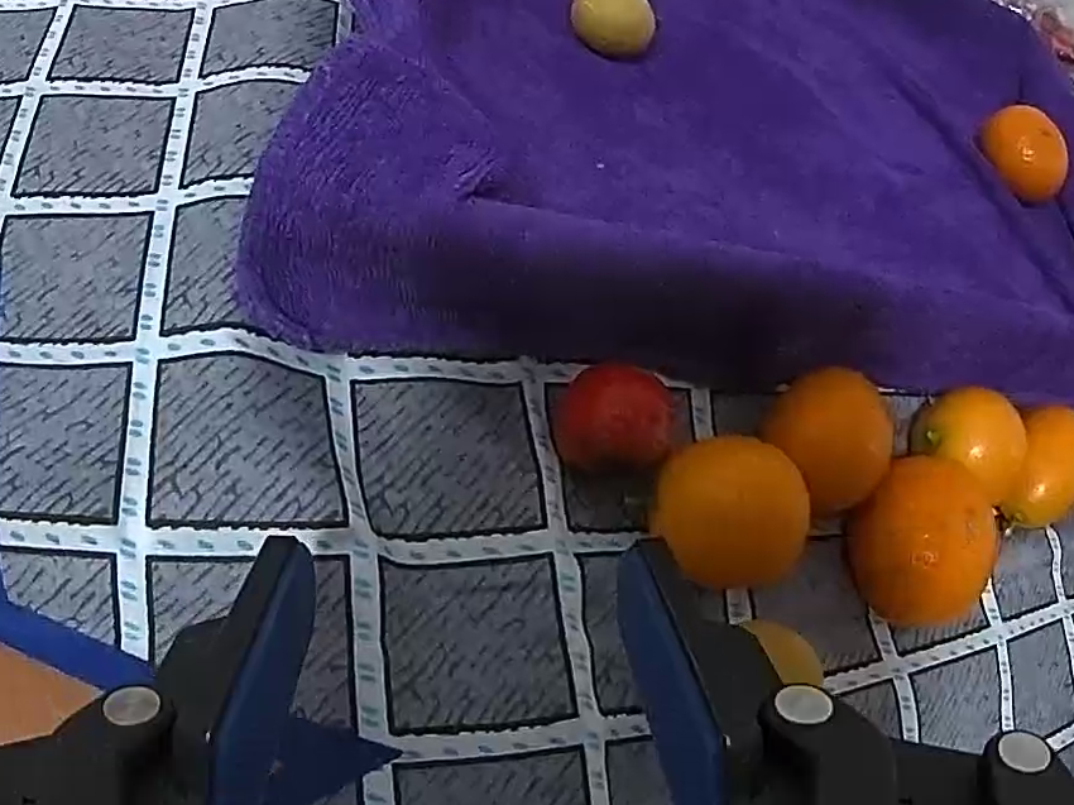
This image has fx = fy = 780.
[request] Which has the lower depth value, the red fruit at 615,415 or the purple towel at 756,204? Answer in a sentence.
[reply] In this photo, of the red fruit at 615,415 and the purple towel at 756,204, the one closer to the camera is the red fruit.
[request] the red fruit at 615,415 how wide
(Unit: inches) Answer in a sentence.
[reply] The width across the red fruit at 615,415 works out to 0.9 in.
